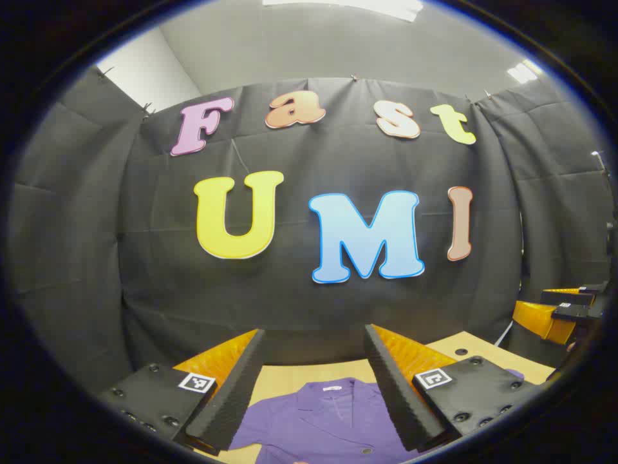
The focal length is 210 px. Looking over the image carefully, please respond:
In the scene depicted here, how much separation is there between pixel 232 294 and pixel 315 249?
353 millimetres

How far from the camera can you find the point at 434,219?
2.168ft

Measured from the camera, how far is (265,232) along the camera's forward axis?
686 millimetres

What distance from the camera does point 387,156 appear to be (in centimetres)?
68.5

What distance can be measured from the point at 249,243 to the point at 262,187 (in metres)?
0.23

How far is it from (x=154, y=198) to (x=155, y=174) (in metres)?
0.14

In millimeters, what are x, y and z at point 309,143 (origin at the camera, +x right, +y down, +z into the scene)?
(0, -377, 706)

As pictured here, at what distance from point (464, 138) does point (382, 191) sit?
613mm

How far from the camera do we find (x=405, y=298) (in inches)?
25.59

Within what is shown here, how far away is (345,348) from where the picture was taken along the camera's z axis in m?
0.65

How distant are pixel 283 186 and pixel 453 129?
2.841 ft

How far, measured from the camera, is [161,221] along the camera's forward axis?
693 millimetres

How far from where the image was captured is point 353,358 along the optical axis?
644mm

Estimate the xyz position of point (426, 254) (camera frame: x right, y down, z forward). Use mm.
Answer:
(426, 93, 655)

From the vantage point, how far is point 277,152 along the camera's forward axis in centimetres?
71.7

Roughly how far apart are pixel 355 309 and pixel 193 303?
0.61 metres

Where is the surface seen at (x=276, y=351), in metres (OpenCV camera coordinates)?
(-0.126, 0.511, 0.649)

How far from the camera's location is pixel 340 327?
652mm
